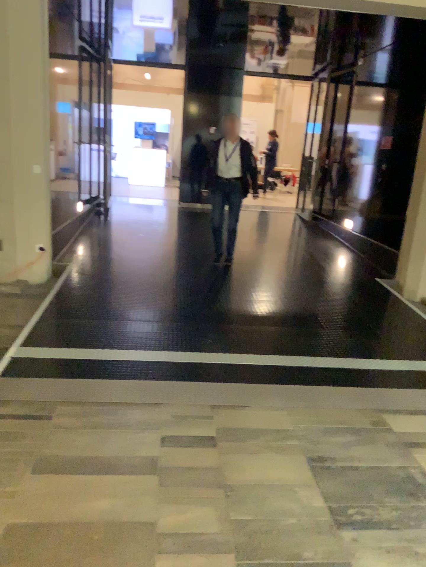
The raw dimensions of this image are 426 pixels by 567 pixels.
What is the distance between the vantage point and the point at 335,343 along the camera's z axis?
150 inches

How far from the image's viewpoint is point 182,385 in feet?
10.1

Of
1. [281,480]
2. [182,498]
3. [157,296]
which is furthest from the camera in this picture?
[157,296]

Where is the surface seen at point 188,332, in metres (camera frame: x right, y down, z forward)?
(-0.21, 0.42, 3.84)

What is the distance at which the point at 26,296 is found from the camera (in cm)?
456

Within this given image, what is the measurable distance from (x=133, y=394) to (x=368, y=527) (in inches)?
60.3

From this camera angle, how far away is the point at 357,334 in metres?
4.01

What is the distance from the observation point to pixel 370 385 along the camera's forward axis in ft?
10.7

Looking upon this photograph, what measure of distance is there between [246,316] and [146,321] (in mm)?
913

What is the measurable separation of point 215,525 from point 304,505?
1.42 ft

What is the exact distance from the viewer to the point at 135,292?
4.61 metres

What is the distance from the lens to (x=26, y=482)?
6.93 ft

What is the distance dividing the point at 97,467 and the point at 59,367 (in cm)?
107

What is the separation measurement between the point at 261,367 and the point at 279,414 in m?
0.55

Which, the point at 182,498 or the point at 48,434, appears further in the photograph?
the point at 48,434

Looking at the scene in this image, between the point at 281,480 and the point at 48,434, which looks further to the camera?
the point at 48,434

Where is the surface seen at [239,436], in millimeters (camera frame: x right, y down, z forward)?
(143, 859, 2588)

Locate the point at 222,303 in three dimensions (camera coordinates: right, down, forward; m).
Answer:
(0.08, 0.21, 4.53)

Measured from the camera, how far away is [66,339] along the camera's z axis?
353 centimetres

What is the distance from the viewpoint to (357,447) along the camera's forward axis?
8.40 feet

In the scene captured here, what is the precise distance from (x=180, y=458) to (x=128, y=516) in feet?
1.47

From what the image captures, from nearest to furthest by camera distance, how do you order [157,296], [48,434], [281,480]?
[281,480]
[48,434]
[157,296]
